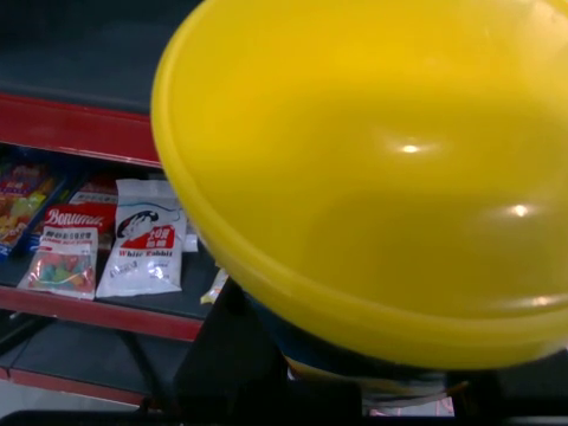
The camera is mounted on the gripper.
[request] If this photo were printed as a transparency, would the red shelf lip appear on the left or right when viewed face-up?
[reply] left
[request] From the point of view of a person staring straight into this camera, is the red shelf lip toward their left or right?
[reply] right
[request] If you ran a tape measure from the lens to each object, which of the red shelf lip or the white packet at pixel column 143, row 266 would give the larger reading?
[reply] the white packet
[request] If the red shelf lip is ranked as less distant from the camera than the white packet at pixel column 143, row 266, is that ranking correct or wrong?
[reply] correct
